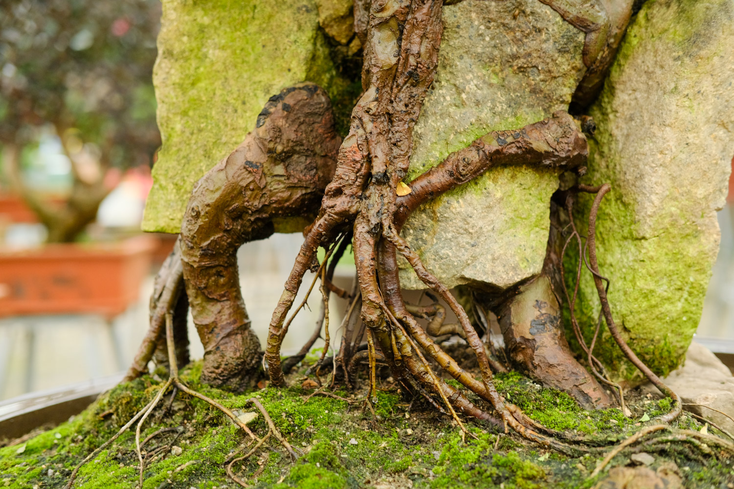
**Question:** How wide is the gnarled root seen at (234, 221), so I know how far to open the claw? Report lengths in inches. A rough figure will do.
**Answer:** 2

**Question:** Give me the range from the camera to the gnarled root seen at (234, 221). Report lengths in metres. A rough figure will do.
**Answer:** 0.37

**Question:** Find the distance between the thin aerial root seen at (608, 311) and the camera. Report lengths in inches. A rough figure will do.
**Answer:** 14

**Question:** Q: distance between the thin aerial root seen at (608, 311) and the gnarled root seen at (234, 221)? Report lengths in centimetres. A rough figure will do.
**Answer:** 20

